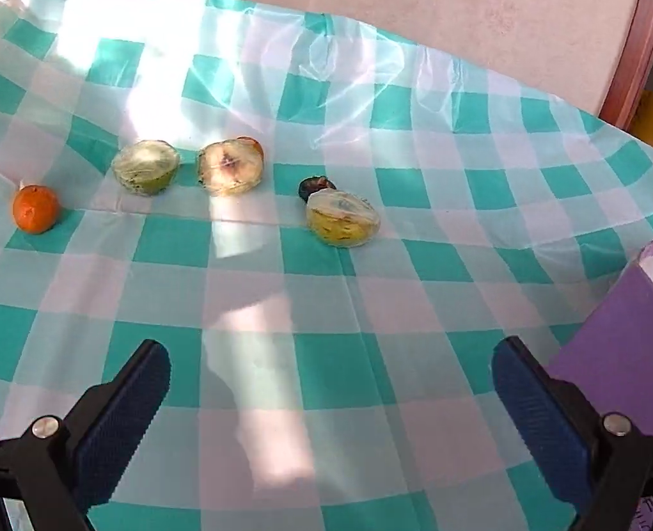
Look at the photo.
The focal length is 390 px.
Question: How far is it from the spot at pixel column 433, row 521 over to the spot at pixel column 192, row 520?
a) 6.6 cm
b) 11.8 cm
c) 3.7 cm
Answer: b)

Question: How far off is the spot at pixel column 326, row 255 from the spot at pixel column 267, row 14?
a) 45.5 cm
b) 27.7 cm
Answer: b)

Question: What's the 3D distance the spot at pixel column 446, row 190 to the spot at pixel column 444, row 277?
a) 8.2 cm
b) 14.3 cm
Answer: b)

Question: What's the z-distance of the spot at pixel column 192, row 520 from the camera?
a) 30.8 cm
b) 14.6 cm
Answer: b)

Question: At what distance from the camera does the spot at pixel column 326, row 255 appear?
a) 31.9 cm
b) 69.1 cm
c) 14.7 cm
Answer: a)

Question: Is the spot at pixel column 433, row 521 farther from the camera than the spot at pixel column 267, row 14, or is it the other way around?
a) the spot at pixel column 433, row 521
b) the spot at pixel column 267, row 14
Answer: b)

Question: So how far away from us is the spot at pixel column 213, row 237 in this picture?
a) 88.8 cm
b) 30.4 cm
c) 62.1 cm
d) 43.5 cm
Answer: b)

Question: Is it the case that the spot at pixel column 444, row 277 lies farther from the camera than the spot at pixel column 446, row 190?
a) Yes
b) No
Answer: b)

